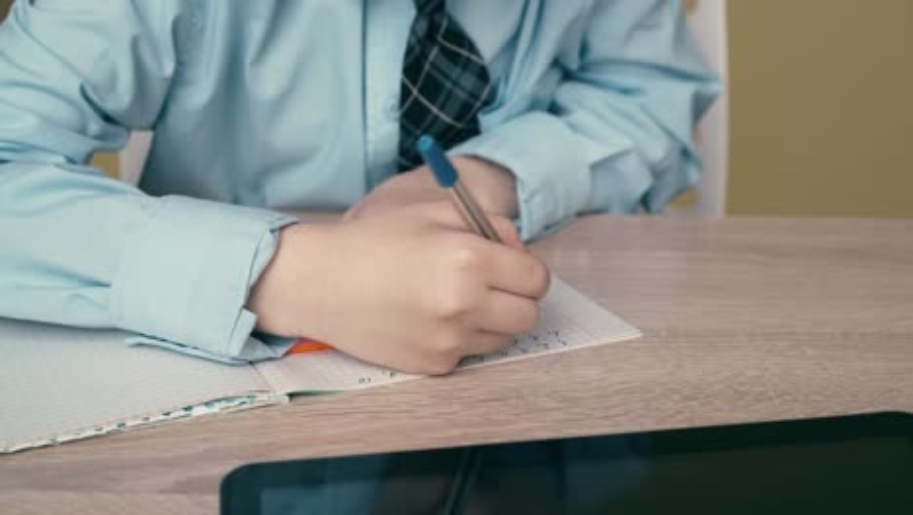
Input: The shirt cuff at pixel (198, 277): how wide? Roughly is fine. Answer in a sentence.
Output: The shirt cuff at pixel (198, 277) is roughly 0.08 m across.
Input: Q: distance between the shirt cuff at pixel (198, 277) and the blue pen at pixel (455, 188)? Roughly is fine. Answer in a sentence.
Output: The shirt cuff at pixel (198, 277) and the blue pen at pixel (455, 188) are 0.11 m apart.
